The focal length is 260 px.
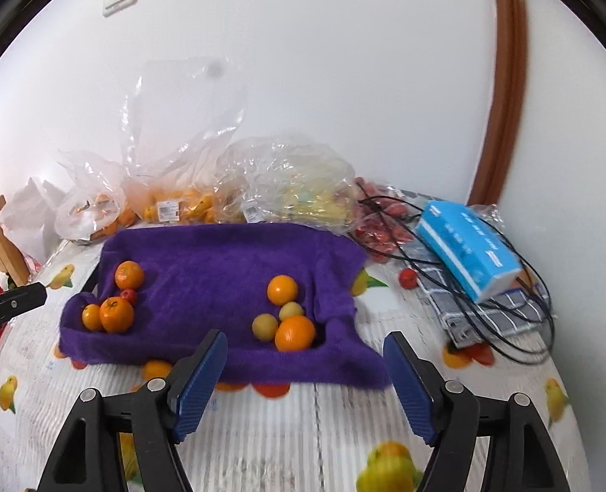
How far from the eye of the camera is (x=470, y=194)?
52.2 cm

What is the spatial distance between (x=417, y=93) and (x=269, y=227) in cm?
39.1

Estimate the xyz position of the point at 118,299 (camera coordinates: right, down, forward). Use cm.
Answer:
(-21.2, 5.6, 23.5)

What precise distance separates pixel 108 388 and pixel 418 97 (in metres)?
0.663

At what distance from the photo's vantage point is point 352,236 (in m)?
0.353

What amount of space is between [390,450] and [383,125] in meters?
0.514

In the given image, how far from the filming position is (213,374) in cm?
8.6

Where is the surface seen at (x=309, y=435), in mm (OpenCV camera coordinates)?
(5, 160, 175)

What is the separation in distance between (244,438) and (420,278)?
0.279 meters

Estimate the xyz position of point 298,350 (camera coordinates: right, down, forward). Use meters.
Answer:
(-0.004, 0.089, 0.206)

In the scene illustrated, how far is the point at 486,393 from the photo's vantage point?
7.39 inches

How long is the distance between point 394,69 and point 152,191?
48.5cm

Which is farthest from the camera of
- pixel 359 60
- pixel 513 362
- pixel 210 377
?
pixel 359 60

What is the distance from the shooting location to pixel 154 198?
0.395 m

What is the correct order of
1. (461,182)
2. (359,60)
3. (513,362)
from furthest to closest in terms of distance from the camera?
(461,182) → (359,60) → (513,362)

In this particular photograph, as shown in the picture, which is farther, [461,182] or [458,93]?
[461,182]

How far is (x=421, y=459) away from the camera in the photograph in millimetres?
147

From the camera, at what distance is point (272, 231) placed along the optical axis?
36.2cm

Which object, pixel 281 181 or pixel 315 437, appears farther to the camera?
pixel 281 181

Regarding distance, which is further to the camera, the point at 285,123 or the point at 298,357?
the point at 285,123

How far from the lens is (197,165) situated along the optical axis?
34.8 centimetres

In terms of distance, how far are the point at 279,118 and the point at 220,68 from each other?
178mm

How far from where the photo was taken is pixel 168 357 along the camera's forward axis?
19.7cm
